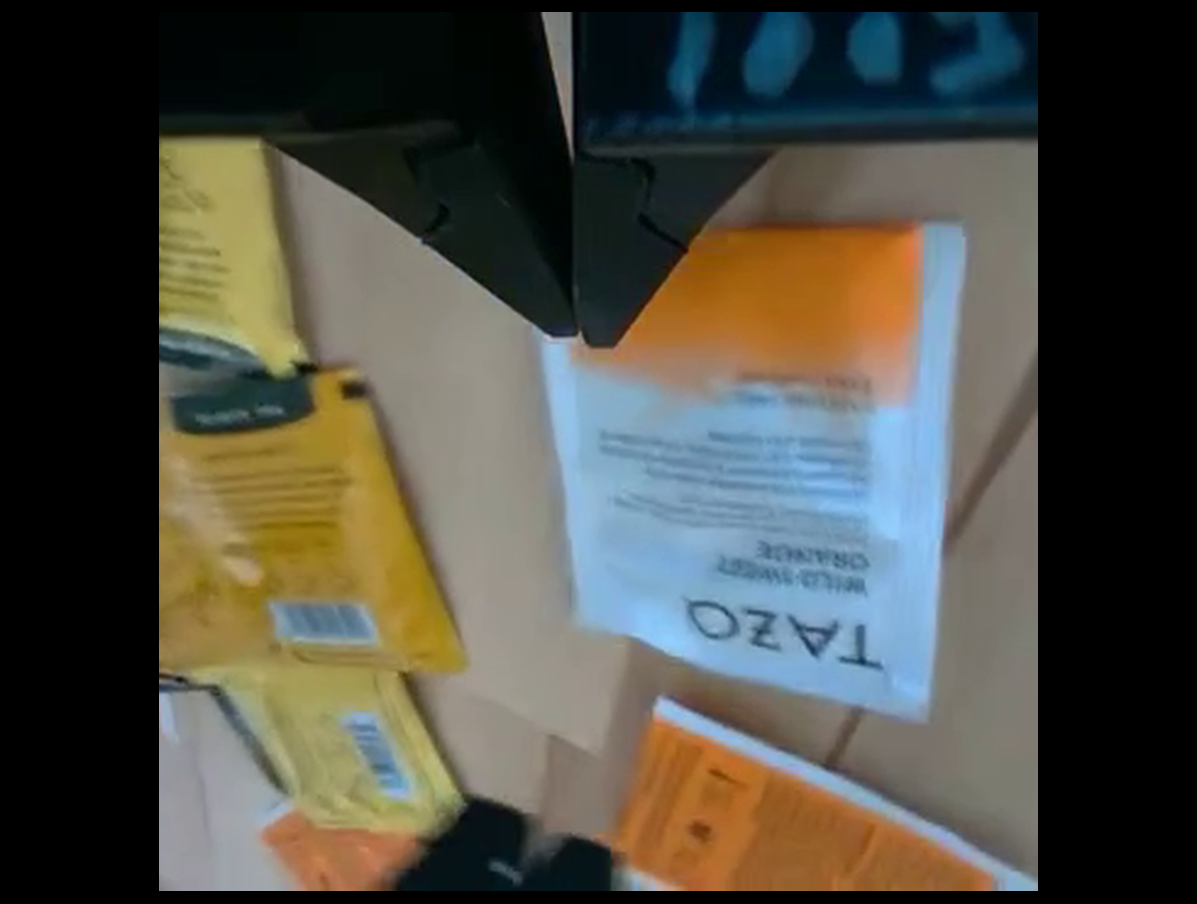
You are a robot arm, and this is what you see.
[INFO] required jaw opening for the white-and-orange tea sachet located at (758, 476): 2.7 in.
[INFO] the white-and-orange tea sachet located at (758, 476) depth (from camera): 5.2 in.
